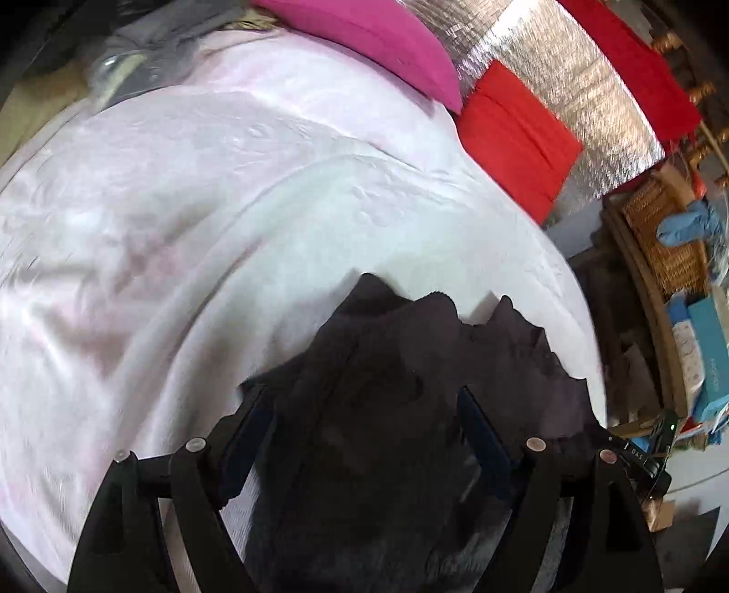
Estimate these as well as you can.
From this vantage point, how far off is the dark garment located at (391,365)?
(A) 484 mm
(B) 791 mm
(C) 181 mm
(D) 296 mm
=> C
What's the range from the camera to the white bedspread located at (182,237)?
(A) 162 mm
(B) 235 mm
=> A
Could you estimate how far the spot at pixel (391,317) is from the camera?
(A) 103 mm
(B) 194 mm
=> B
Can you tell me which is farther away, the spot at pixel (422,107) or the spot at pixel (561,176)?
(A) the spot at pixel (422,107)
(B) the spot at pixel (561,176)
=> B
